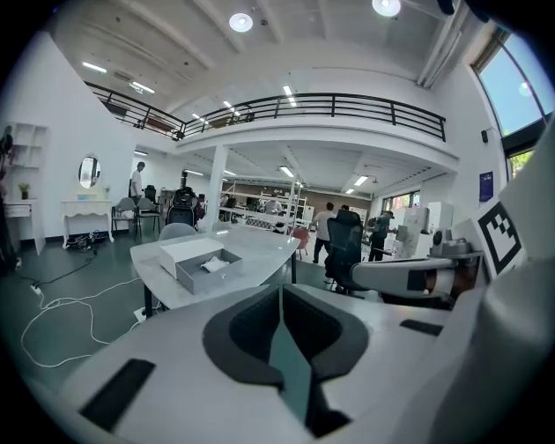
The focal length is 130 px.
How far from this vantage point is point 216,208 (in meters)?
3.17

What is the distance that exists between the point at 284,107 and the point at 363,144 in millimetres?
1961

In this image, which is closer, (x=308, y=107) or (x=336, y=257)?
(x=336, y=257)

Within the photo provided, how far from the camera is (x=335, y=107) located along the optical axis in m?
2.10

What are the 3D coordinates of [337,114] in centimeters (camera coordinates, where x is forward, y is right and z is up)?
(210.5, 121.3, 218.7)

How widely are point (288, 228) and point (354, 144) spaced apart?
6.853ft

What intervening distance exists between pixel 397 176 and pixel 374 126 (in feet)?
8.22

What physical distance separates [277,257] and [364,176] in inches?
152.75

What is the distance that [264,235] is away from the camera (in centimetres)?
124.9

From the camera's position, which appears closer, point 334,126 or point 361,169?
point 334,126

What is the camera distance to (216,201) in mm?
3132

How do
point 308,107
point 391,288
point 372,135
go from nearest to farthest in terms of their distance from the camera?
point 391,288 → point 372,135 → point 308,107

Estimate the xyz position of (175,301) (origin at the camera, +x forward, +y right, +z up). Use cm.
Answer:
(29.0, -28.8, -22.6)

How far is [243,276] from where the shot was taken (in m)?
0.51

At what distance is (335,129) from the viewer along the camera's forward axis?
200.7cm

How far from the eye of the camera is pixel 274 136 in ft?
8.03

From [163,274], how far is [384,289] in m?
0.61

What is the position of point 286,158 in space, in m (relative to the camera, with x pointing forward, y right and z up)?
(3.708, 0.271, 1.898)

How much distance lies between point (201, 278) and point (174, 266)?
118 mm

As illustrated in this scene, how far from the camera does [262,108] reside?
2712 mm

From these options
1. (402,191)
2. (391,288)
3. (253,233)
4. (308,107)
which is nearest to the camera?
(391,288)

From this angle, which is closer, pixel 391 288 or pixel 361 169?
pixel 391 288

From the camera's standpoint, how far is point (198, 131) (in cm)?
337.9
